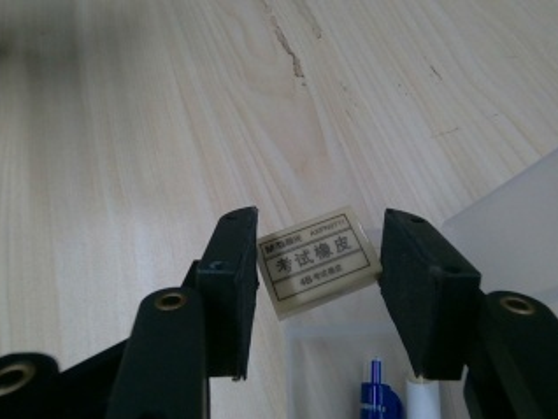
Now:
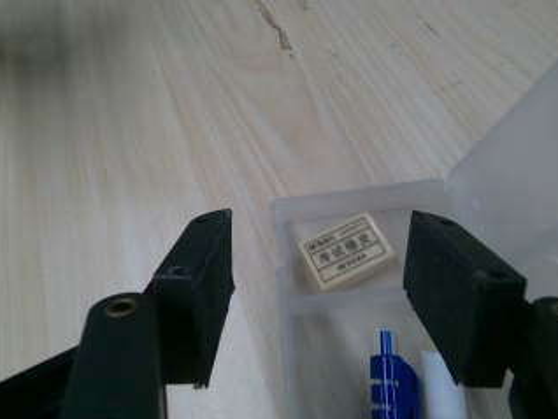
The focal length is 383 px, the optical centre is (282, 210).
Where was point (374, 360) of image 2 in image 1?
[365, 386]
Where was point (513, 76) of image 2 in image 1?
[505, 128]
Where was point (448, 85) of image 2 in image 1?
[447, 130]
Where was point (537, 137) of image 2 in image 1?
[526, 214]
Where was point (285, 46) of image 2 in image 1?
[298, 73]
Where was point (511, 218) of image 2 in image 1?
[496, 275]
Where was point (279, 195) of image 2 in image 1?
[286, 223]
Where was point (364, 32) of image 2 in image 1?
[373, 68]
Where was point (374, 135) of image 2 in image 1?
[377, 173]
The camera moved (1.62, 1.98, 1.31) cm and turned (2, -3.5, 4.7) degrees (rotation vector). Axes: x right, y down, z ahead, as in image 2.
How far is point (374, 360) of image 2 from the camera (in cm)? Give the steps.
Match in image 1: (365, 386)
Lens distortion: small
Corrected for the turn = (365, 386) rotated by (-2, 3.5, -4.7) degrees = (407, 397)
Shift in y = 397 − 360 = 37 px
Pixels from centre = 397 − 210 = 187 px
Depth = (focal length × move down − pixels from centre × move ahead) ÷ shift = (383 × 1.98 − 187 × 1.31) ÷ 37 = (758.34 − 244.97) ÷ 37 = 513.37 ÷ 37 = 13.9 cm
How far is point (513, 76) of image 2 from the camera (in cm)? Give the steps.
Match in image 1: (505, 128)
Lens distortion: small
Corrected for the turn = (505, 128) rotated by (-2, 3.5, -4.7) degrees = (528, 120)
Shift in y = 120 − 76 = 44 px
Pixels from centre = 120 − 210 = -90 px
Depth = (focal length × move down − pixels from centre × move ahead) ÷ shift = (383 × 1.98 − (-90) × 1.31) ÷ 44 = (758.34 − (-117.9)) ÷ 44 = 876.24 ÷ 44 = 19.9 cm
